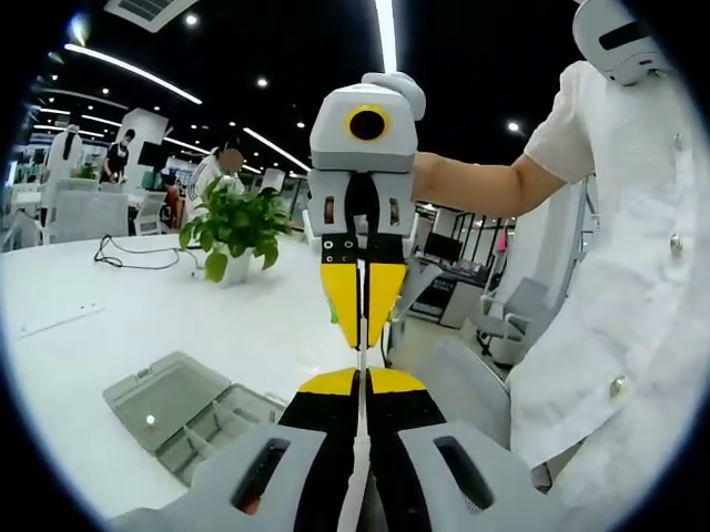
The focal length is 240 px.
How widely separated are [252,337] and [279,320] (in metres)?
0.112

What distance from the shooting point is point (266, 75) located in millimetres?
2486

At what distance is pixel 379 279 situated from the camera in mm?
129

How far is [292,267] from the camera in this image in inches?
42.14

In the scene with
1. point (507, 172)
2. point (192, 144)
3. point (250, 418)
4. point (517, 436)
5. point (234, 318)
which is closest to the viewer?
point (517, 436)

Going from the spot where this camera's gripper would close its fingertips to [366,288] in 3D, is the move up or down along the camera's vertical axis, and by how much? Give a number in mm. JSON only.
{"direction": "up", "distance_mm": 45}

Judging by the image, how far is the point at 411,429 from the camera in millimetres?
57

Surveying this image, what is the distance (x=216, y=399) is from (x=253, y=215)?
20.21 inches

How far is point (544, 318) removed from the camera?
1361 millimetres

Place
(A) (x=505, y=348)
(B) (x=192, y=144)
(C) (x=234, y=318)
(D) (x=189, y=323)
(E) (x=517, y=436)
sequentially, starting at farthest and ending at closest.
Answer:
(B) (x=192, y=144) > (A) (x=505, y=348) > (C) (x=234, y=318) > (D) (x=189, y=323) > (E) (x=517, y=436)

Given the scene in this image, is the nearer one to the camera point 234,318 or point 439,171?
point 439,171

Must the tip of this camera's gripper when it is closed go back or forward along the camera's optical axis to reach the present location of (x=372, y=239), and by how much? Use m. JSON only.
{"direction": "forward", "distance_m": 0.028}

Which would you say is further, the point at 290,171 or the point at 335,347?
the point at 290,171

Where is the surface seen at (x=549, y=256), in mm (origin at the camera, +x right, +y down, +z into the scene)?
(1642, -73, 1529)

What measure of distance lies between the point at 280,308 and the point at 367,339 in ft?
1.771

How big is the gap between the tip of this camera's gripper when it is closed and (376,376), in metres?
0.023

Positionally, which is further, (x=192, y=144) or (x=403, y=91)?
(x=192, y=144)

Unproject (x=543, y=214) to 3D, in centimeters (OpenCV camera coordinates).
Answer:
(181.1, -49.9, 174.7)

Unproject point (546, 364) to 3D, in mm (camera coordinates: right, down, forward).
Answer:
(162, 86, 141)

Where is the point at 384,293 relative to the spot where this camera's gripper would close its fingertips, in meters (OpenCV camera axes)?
(0.010, -0.043, 0.011)

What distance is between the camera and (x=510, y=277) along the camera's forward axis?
7.107ft

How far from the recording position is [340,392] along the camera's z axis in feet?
0.266

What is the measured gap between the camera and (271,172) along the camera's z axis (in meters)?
4.848

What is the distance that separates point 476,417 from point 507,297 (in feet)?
7.712

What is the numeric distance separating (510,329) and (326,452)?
2069 millimetres

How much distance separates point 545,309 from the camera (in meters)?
1.383

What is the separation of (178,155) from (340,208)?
592.8 centimetres
